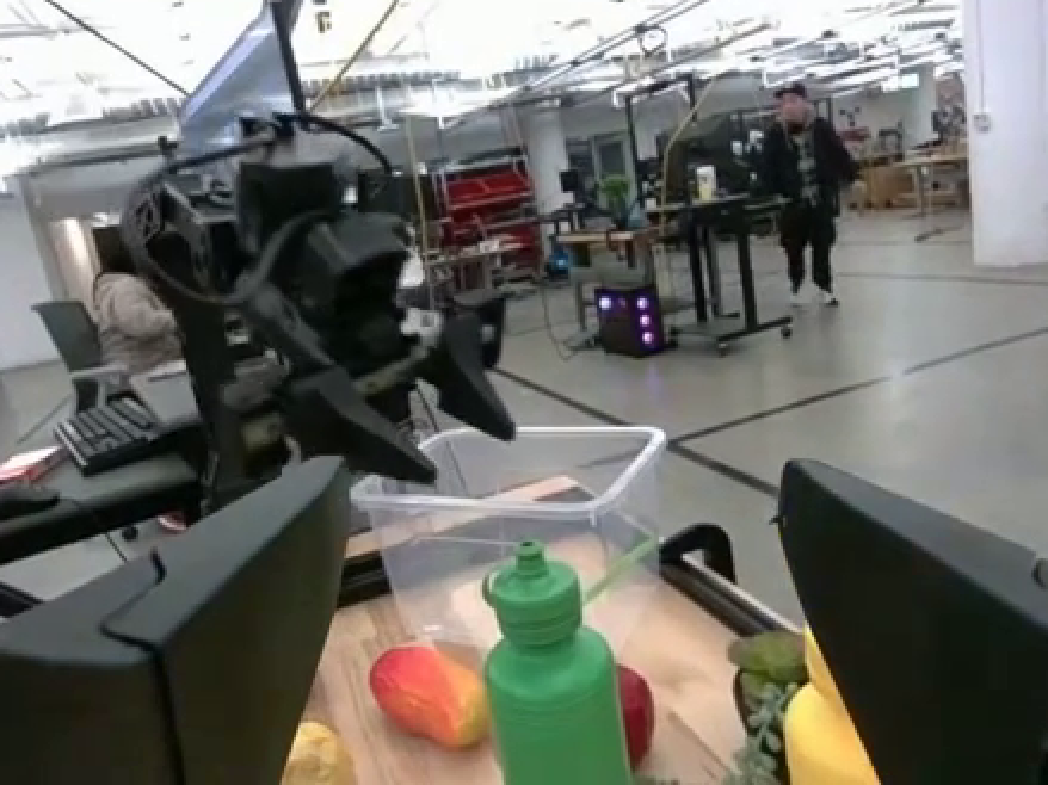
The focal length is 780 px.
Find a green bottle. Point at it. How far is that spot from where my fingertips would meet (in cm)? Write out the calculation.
Where the fingertips would meet: pixel (566, 491), depth ≈ 10.9 cm
Green bottle: pixel (552, 678), depth ≈ 40.4 cm
Ahead = object depth − fingertip depth = 40.4 − 10.9 = 29.5 cm
Right of the fingertips ≈ 2.1 cm
Down from the fingertips ≈ 14.8 cm
Distance = √(ahead² + right² + down²) = √(29.5² + 2.1² + 14.8²) = 33.1 cm
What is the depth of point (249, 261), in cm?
46.1
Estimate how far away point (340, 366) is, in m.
0.429
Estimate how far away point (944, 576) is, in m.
0.073
